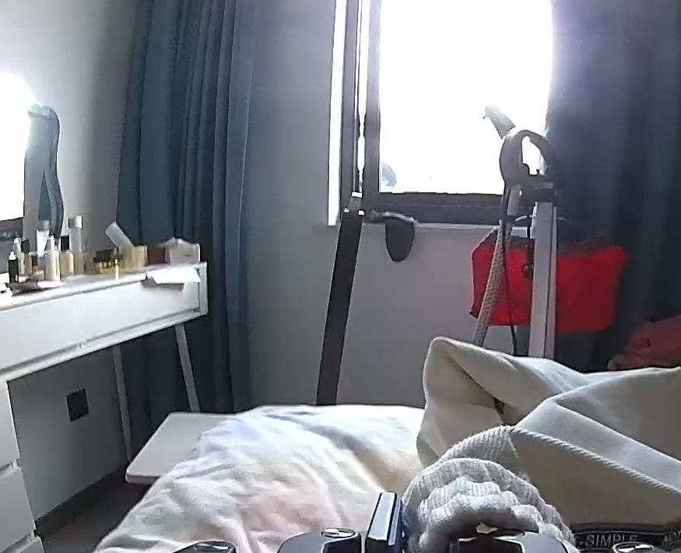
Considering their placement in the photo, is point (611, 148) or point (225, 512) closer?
point (225, 512)

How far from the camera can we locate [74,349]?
123.9 cm

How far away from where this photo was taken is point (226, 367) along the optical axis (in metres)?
1.882

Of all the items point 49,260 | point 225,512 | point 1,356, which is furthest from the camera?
point 49,260

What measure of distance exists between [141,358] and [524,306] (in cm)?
128.6

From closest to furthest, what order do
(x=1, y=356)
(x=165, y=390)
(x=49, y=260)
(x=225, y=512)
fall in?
(x=225, y=512)
(x=1, y=356)
(x=49, y=260)
(x=165, y=390)

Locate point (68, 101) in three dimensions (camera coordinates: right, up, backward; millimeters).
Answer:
(-900, 597, -1703)

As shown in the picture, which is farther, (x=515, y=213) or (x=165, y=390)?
(x=165, y=390)

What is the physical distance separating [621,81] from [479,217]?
603 mm

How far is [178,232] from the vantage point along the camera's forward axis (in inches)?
76.31

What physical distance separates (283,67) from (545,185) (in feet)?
3.828

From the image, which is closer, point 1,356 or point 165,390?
point 1,356

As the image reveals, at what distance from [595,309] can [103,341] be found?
1171mm

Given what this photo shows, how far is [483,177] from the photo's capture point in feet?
5.885

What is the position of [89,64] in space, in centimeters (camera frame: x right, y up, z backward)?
(-87.6, 75.2, -178.1)

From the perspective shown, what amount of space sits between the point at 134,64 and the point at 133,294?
100.2 cm

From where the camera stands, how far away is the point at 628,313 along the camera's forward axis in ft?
4.690

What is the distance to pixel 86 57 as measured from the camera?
1755 mm

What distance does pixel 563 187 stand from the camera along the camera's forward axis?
1557 mm

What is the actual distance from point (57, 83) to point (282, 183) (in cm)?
84.6

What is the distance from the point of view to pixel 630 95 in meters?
1.475

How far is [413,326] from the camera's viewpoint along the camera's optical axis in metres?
1.772

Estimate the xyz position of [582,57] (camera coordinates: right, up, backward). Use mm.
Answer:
(686, 676, -1538)
